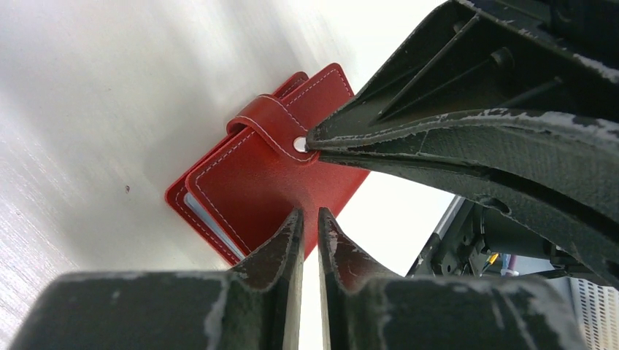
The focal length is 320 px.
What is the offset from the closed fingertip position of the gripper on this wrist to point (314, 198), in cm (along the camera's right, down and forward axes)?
(0.2, -0.7, 0.8)

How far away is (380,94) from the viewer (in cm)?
12.9

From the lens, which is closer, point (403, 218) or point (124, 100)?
point (124, 100)

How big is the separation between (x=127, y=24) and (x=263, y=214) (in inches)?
3.74

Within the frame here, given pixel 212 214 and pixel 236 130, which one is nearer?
pixel 212 214

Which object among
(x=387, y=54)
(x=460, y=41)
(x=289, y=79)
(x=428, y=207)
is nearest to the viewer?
(x=460, y=41)

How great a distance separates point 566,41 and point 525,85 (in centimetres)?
1.9

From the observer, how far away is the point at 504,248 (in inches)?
12.10

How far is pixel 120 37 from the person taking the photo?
125 mm

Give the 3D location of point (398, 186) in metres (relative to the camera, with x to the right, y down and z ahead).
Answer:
(0.065, 0.008, 0.247)

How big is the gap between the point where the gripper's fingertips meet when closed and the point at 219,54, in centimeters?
8.9

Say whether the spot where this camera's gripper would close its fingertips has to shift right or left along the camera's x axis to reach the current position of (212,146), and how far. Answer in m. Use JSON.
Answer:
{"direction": "left", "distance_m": 0.046}

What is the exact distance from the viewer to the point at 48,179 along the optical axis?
4.31 inches

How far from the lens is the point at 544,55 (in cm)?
7.2

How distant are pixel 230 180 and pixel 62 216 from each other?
6.0cm

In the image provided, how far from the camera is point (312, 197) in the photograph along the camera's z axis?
0.156 metres

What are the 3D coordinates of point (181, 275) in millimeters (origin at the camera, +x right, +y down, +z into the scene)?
(-14, 11, 34)

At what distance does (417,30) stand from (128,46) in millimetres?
114

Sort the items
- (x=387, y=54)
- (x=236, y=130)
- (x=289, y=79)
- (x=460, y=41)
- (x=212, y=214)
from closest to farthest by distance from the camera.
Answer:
(x=460, y=41), (x=212, y=214), (x=236, y=130), (x=289, y=79), (x=387, y=54)

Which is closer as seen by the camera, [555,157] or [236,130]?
[555,157]

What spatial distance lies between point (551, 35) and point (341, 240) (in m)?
0.075

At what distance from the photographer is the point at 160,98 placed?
0.134 meters

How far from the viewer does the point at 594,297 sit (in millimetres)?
575

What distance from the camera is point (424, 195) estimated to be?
273 millimetres

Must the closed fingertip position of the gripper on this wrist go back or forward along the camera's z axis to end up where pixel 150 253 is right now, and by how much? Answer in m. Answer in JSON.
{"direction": "back", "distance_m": 0.019}

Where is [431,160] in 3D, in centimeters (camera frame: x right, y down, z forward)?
(3.7, -0.5, 10.0)

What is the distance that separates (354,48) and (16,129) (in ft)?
0.605
